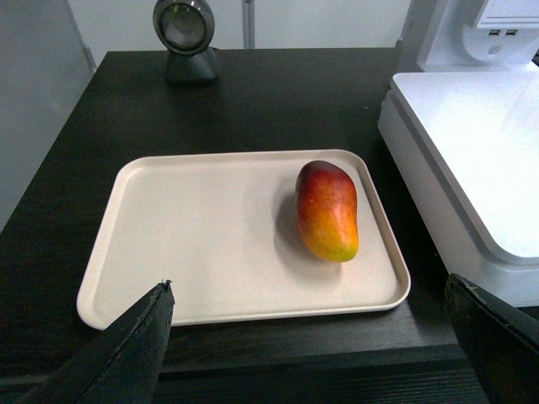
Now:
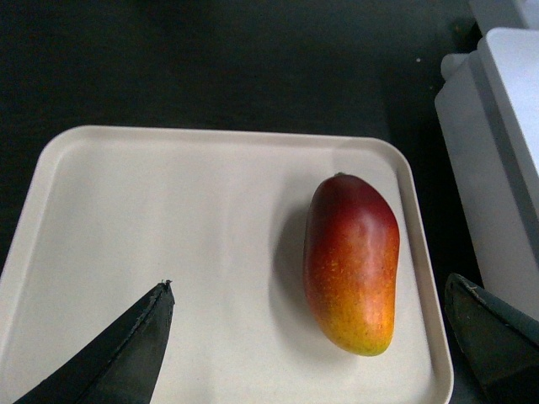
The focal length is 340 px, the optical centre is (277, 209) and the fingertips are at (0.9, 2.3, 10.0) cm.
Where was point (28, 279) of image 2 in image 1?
[110, 245]
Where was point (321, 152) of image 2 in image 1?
[303, 161]
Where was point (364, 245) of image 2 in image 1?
[329, 188]
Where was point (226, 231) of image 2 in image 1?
[241, 210]
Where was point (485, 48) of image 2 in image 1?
[394, 84]
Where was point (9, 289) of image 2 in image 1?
[100, 250]
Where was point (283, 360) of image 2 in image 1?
[288, 281]
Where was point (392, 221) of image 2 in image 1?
[348, 179]
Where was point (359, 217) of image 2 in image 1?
[326, 175]
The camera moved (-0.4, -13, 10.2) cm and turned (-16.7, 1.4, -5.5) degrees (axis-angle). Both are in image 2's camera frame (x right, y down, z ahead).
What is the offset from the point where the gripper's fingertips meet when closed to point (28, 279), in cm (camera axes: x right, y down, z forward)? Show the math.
In image 1: (110, 245)
Lens distortion: small
With the camera's turn undone = (110, 245) rotated by (16.7, -1.4, 5.5) degrees = (98, 128)
Parallax in y = 128 - 279 = -151 px
Pixels from centre = 128 - 209 = -81 px
Depth = (focal length * move down - pixels from centre * move ahead) / parallax = (340 * (-13) - (-81) * 10.2) / (-151) = (-4420 - (-826.2)) / (-151) = -3593.8 / (-151) = 23.8 cm
Right of the camera ≈ -17.6 cm
Down from the camera ≈ 5.0 cm
From the fingertips = (right, down, depth) - fingertips = (-17.6, 5.0, 23.8) - (0.9, 2.3, 10.0) = (-18.5, 2.7, 13.8) cm
If I closed now, would that point be between the fingertips? no
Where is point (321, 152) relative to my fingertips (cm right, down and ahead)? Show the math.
In image 1: (303, 161)
Lens distortion: small
With the camera's turn undone = (303, 161) rotated by (16.7, -1.4, 5.5) degrees = (306, 55)
Parallax in y = 55 - 152 = -97 px
Pixels from centre = 55 - 209 = -154 px
Depth = (focal length * move down - pixels from centre * move ahead) / parallax = (340 * (-13) - (-154) * 10.2) / (-97) = (-4420 - (-1570.8)) / (-97) = -2849.2 / (-97) = 29.4 cm
Right of the camera = (x - centre x) * depth / focal length = (321 - 277) * 29.4 / 340 = 3.8 cm
Down from the camera = (y - centre y) * depth / focal length = (152 - 209) * 29.4 / 340 = -4.9 cm
From the fingertips = (right, down, depth) - fingertips = (3.8, -4.9, 29.4) - (0.9, 2.3, 10.0) = (2.9, -7.2, 19.4) cm
If I closed now, would that point be between the fingertips? no
